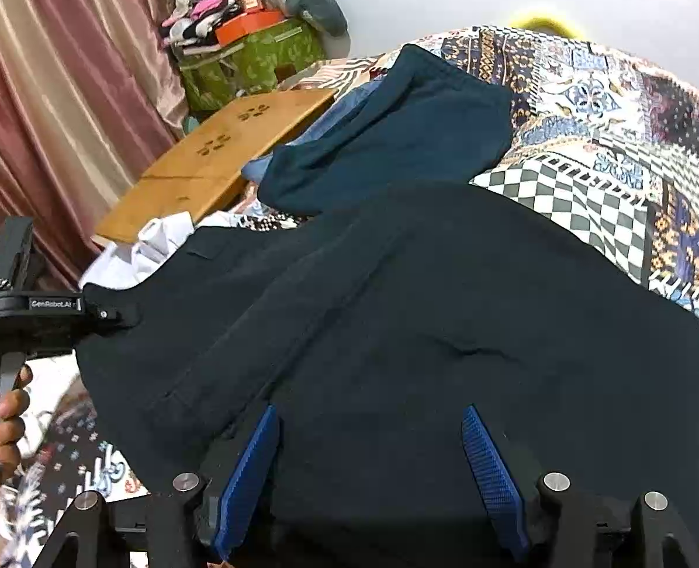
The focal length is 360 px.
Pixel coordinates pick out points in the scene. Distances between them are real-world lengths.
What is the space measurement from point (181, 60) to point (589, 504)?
76.22 inches

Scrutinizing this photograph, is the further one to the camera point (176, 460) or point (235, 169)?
point (235, 169)

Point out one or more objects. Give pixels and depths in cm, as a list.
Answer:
- black pants (408, 357): 14.2 cm

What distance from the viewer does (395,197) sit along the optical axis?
0.726 ft

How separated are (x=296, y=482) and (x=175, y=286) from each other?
24.8 centimetres

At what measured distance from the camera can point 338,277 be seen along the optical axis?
176 mm

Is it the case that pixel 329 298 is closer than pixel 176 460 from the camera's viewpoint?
No

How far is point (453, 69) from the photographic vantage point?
1.458 feet

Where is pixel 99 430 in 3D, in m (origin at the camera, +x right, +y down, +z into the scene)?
(-0.139, 0.075, 0.151)

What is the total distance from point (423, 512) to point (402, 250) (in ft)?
0.41

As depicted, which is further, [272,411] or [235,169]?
[235,169]

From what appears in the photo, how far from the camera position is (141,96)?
129.9 centimetres

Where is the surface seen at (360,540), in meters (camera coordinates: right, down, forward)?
(0.003, 0.078, 0.090)

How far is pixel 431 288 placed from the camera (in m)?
0.17

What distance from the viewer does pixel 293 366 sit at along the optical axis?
145 millimetres

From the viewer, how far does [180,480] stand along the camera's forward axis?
0.229 feet

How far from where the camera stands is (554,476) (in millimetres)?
65

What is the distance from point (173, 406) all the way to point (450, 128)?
42.2 centimetres
